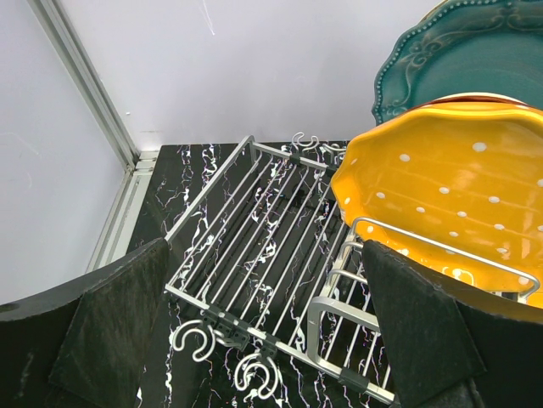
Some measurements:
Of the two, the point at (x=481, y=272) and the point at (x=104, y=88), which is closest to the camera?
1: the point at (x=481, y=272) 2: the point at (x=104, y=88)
1
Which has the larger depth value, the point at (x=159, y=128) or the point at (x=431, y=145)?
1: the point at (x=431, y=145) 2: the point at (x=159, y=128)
2
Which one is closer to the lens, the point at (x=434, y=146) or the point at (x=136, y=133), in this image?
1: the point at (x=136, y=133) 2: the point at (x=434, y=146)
2
